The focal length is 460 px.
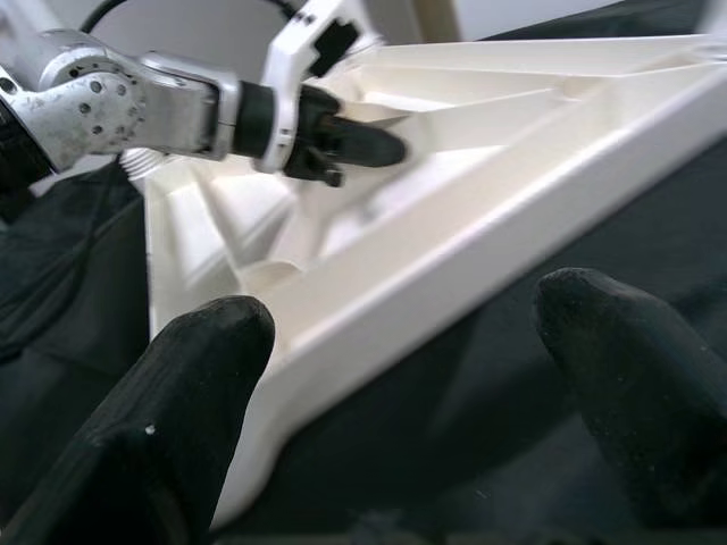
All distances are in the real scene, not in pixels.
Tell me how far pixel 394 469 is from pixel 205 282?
171 mm

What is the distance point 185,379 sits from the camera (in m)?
0.067

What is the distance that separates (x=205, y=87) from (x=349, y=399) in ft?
0.662

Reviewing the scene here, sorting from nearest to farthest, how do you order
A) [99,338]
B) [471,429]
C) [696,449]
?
[696,449] → [471,429] → [99,338]

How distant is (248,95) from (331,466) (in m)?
0.220

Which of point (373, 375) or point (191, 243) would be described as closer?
point (373, 375)

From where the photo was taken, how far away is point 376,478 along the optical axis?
168 millimetres

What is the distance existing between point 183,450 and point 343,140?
0.268m

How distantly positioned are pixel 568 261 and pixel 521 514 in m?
0.107

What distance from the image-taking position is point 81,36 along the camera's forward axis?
0.245m

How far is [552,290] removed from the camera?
97 millimetres

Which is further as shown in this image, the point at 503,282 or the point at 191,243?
the point at 191,243

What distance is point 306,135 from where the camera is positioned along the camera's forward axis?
0.981 feet

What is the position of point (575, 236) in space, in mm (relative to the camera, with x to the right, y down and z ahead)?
(96, -13, 208)

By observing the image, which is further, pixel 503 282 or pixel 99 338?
pixel 99 338

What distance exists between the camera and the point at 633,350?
0.231 ft

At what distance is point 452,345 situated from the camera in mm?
198

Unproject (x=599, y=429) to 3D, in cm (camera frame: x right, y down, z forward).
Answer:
(4.1, 2.9, 8.1)

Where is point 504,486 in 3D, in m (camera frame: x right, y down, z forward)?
(0.046, 0.073, 0.150)

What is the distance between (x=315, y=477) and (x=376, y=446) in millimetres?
26

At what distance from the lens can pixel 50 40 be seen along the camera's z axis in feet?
0.780

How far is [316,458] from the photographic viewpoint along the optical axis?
0.593 ft

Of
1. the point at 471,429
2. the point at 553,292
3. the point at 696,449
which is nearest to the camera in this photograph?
the point at 696,449
